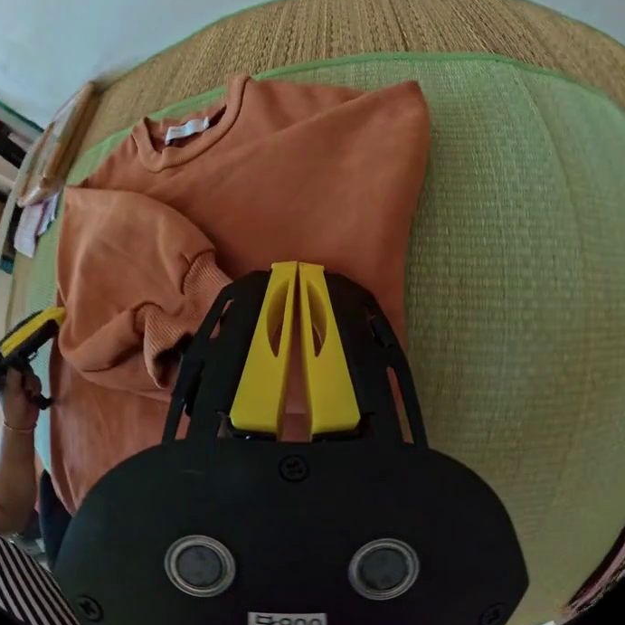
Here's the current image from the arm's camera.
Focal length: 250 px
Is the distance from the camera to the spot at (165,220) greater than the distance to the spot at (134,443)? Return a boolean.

false

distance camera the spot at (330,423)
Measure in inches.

Depth: 2.6 inches.

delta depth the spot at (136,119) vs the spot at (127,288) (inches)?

Close to 3.2 inches.

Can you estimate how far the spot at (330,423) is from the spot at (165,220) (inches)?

I'd say 8.5 inches.

